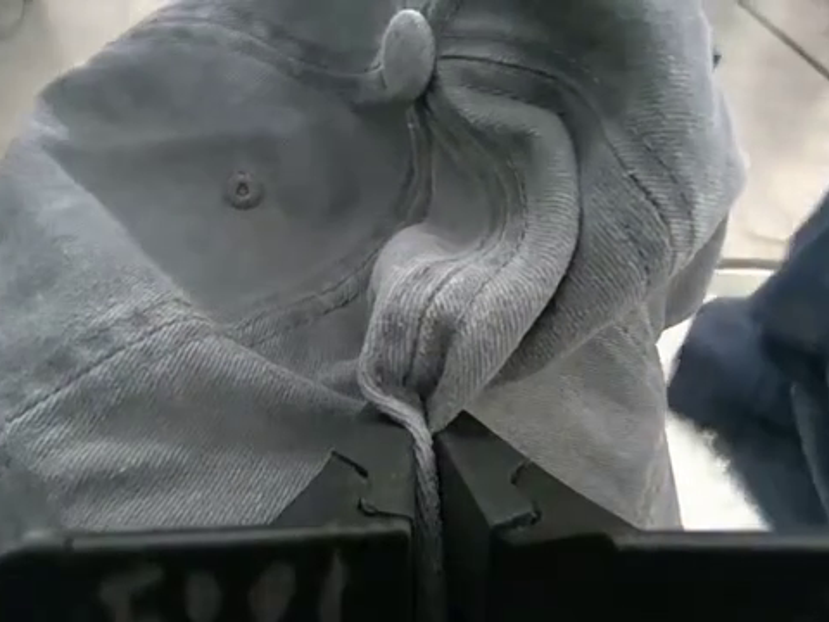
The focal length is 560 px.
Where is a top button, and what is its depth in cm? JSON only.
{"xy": [408, 52], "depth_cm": 12.3}
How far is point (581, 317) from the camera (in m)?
0.101
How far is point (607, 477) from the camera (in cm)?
11.7
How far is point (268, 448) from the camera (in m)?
0.109
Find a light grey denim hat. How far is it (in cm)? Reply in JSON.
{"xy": [348, 204], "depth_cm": 13.7}
